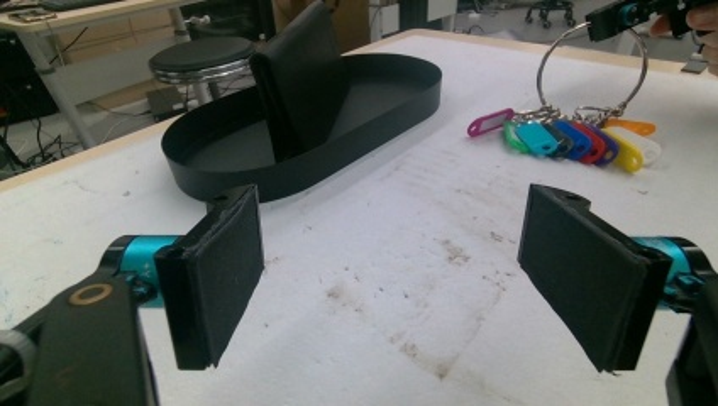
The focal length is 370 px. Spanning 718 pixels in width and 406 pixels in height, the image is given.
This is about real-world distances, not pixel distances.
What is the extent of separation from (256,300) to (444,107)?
28.2 cm

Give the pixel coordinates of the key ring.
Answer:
(591, 68)

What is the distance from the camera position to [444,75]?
0.46 meters

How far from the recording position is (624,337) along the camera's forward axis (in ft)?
0.23

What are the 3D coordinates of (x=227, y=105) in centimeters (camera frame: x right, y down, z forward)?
(-13.3, -9.9, 37.1)

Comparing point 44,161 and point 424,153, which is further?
point 44,161

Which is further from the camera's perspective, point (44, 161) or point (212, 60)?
point (44, 161)

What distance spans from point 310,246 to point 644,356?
18.0 cm

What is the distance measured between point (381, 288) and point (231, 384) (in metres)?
0.09

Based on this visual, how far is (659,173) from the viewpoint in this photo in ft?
0.89

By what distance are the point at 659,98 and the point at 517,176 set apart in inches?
8.76

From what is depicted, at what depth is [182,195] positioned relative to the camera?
0.953 ft

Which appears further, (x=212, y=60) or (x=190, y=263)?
(x=212, y=60)

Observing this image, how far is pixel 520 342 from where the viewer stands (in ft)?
0.57

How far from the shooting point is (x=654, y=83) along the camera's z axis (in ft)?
1.32

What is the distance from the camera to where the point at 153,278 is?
0.08 metres

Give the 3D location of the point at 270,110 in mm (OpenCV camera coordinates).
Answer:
(-66, -68, 272)

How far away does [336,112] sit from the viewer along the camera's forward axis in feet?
1.26
